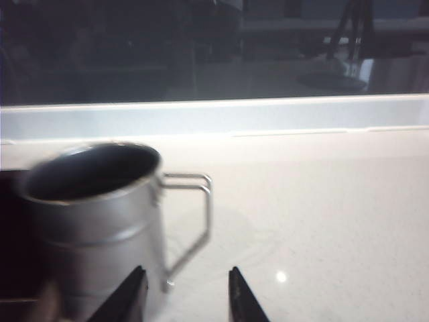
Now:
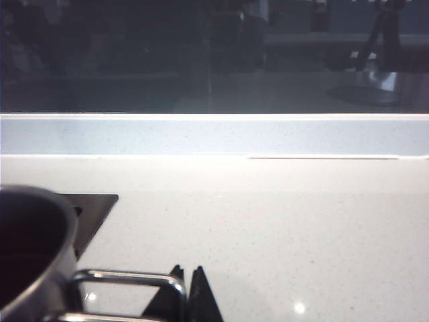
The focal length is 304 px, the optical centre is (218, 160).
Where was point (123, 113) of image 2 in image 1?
[128, 102]
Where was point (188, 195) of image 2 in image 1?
[187, 164]
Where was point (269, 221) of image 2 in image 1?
[248, 177]
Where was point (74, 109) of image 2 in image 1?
[86, 100]
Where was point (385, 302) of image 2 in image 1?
[322, 217]
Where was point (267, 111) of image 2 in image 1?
[244, 97]
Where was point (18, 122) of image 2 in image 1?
[41, 113]
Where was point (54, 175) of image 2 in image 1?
hidden
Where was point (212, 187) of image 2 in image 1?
[204, 157]
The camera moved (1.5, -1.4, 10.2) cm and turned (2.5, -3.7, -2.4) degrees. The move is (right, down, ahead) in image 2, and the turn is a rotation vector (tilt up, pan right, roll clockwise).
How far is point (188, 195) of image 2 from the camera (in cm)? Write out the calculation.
Match in image 1: (187, 164)
Lens distortion: small
With the camera's turn undone = (187, 164) rotated by (-2.5, 3.7, 2.4) degrees = (206, 176)
Parallax in y = 176 - 195 = -19 px
Pixels from centre = 176 - 160 = 16 px
Depth = (focal length · move down - pixels from centre · move ahead) / parallax = (304 · (-1.4) - 16 · 10.2) / (-19) = (-425.6 - 163.2) / (-19) = -588.8 / (-19) = 31.0 cm
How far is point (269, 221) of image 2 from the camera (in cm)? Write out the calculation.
Match in image 1: (248, 177)
Lens distortion: small
With the camera's turn undone = (248, 177) rotated by (-2.5, 3.7, 2.4) degrees = (267, 192)
Parallax in y = 192 - 221 = -29 px
Pixels from centre = 192 - 160 = 32 px
Depth = (focal length · move down - pixels from centre · move ahead) / parallax = (304 · (-1.4) - 32 · 10.2) / (-29) = (-425.6 - 326.4) / (-29) = -752 / (-29) = 25.9 cm
